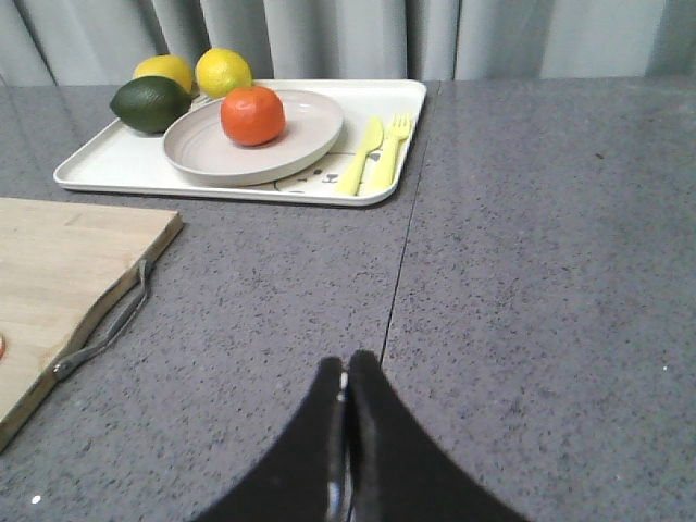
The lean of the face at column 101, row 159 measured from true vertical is 90 deg.
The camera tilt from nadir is 50 deg.
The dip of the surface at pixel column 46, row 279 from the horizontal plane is 1 deg.
